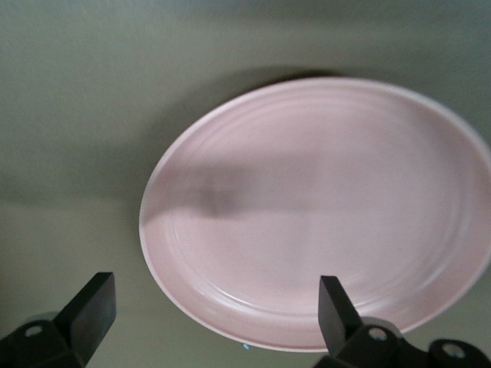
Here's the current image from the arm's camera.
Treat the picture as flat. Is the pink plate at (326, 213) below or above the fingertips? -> above
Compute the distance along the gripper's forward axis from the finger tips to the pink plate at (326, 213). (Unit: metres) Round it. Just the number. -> 0.05
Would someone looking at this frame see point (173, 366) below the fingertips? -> yes
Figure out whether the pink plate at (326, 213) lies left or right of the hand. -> right
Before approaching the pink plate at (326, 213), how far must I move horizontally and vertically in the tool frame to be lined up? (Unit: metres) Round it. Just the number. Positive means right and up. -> (0.06, 0.03)
